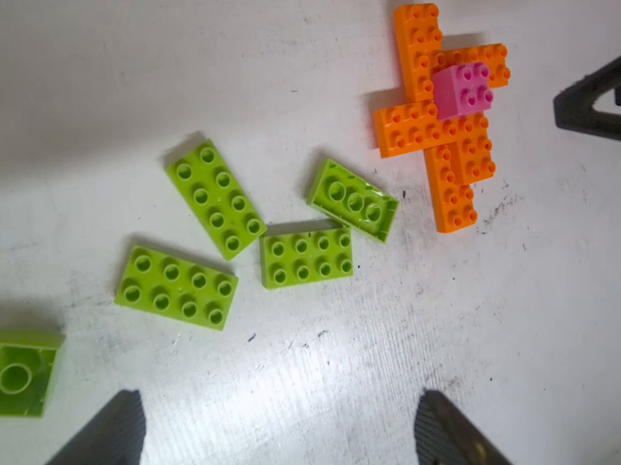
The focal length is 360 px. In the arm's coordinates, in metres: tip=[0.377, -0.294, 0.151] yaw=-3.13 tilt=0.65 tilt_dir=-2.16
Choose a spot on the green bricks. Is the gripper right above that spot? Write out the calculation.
Green bricks: at (178, 288)
Spot straight below the gripper: (198, 313)
Error right in the picture ≈ -0.011 m
Error up in the picture ≈ 0.014 m
Picture right, in the arm's axes = (cos(yaw), sin(yaw)) = (cos(-3.13), sin(-3.13)) = (-1.000, -0.012)
Picture up, in the arm's axes = (-sin(yaw), cos(yaw)) = (0.012, -1.000)
Move = error right × picture right + error up × picture up = -0.011 × (-1.000, -0.012) + 0.014 × (0.012, -1.000) = (0.011, -0.014) m
Target = tip + move = (0.377, -0.294) + (0.011, -0.014) = (0.388, -0.308) m
Length of the move = √(0.011² + (-0.014)²) = 0.018 m
Lined up (within 0.02 m)? 0.018 < 0.02, so yes
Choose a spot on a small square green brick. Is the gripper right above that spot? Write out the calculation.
Small square green brick: at (14, 375)
Spot straight below the gripper: (198, 313)
Error right in the picture ≈ -0.086 m
Error up in the picture ≈ -0.019 m
Picture right, in the arm's axes = (cos(yaw), sin(yaw)) = (cos(-3.13), sin(-3.13)) = (-1.000, -0.012)
Picture up, in the arm's axes = (-sin(yaw), cos(yaw)) = (0.012, -1.000)
Move = error right × picture right + error up × picture up = -0.086 × (-1.000, -0.012) + (-0.019) × (0.012, -1.000) = (0.086, 0.020) m
Target = tip + move = (0.377, -0.294) + (0.086, 0.020) = (0.463, -0.274) m
Length of the move = √(0.086² + 0.020²) = 0.088 m
Lined up (within 0.02 m)? 0.088 ≥ 0.02, so no
